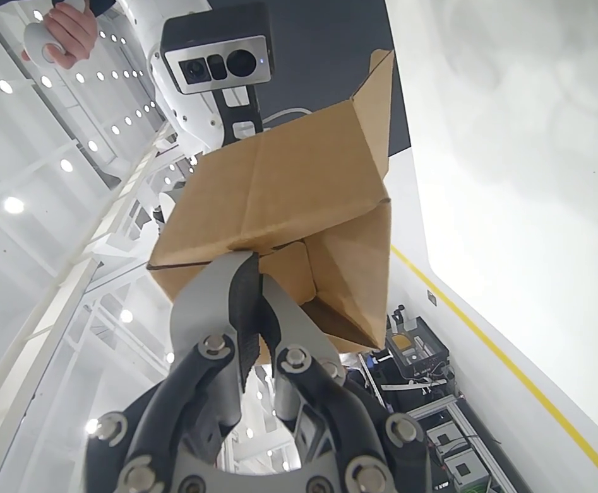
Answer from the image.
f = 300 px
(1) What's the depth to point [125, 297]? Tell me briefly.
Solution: Approximately 7.91 metres.
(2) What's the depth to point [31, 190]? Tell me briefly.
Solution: Approximately 7.51 metres.
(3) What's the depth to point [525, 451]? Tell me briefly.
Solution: Approximately 2.10 metres.
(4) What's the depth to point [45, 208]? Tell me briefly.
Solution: Approximately 7.70 metres.
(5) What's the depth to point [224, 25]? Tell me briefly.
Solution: Approximately 0.18 metres.
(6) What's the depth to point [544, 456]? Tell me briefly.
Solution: Approximately 1.88 metres.
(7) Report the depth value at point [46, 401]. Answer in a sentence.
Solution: It's 5.18 metres away.
